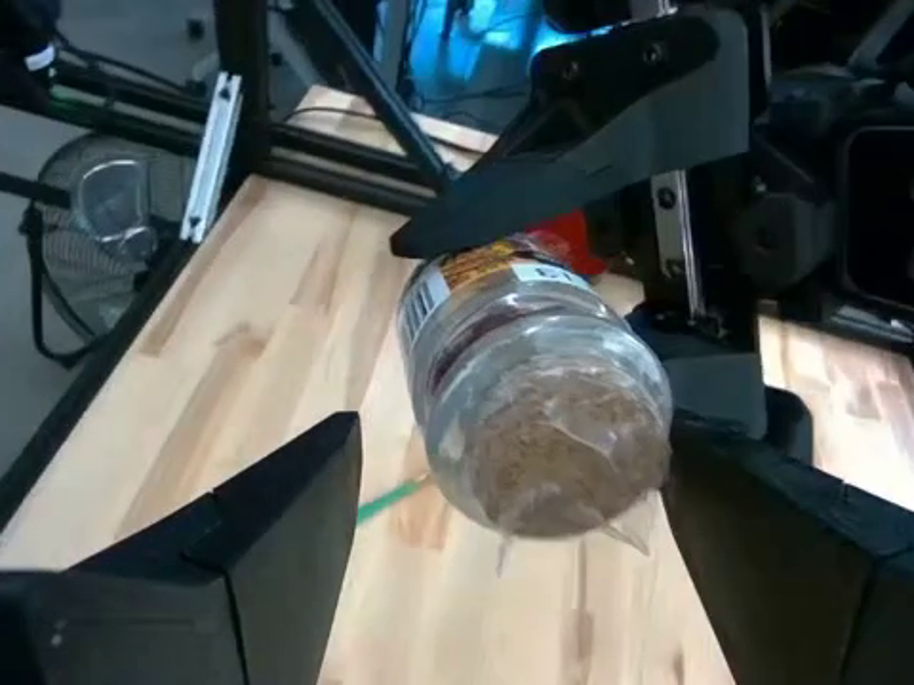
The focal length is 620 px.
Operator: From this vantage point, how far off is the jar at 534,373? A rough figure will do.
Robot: around 0.09 m
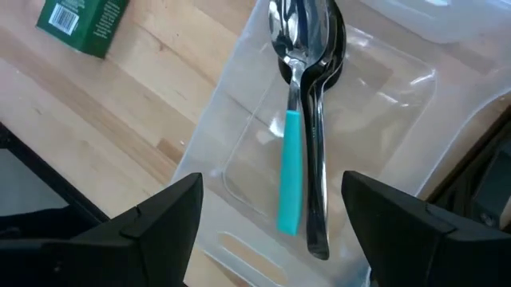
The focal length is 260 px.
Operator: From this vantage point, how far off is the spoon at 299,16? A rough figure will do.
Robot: around 0.16 m
